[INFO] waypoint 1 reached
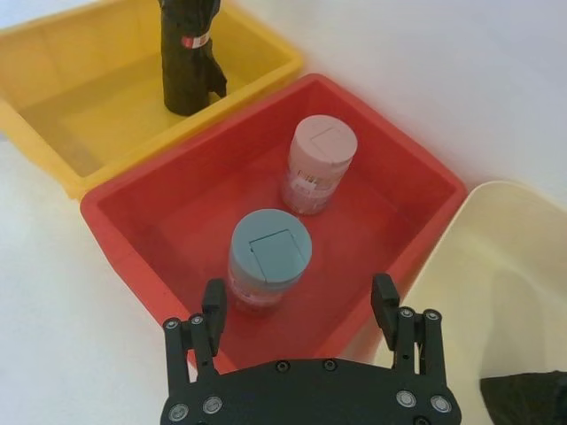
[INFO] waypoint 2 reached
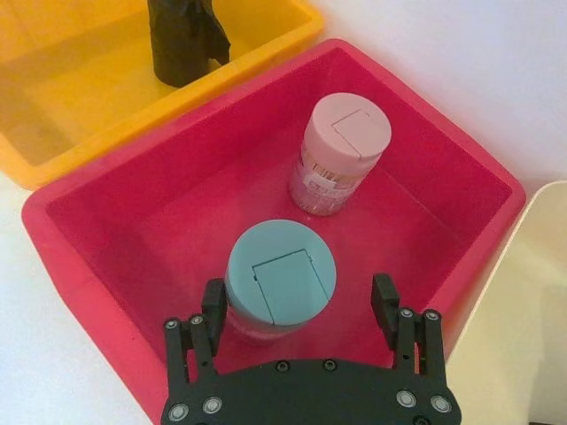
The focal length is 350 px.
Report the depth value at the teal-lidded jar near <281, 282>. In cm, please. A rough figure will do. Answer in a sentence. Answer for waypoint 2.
As far as I can tell, the teal-lidded jar near <281, 282> is 15cm from the camera.
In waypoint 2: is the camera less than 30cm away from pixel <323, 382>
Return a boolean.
true
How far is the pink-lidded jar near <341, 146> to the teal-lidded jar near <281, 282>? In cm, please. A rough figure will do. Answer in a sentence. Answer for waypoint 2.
In the real scene, the pink-lidded jar near <341, 146> and the teal-lidded jar near <281, 282> are separated by 9cm, point to point.
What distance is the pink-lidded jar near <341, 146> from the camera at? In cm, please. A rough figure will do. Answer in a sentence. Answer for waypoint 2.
The camera sees the pink-lidded jar near <341, 146> at a depth of 19cm.
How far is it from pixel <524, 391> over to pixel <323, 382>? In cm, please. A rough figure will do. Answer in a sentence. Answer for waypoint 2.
A straight line from pixel <524, 391> to pixel <323, 382> would be 22cm long.
